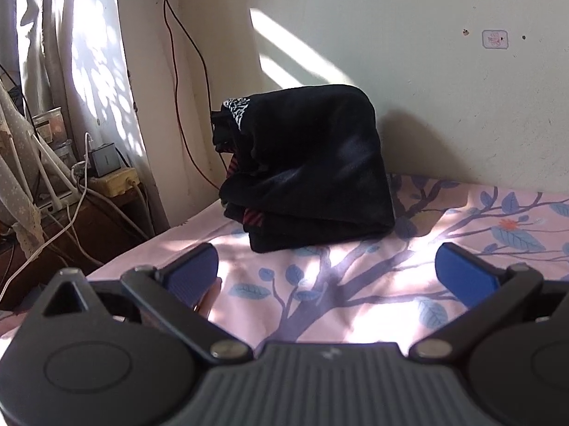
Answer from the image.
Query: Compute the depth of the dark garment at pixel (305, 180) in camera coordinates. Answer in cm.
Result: About 40.5 centimetres
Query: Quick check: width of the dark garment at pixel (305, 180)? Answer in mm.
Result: About 201 millimetres
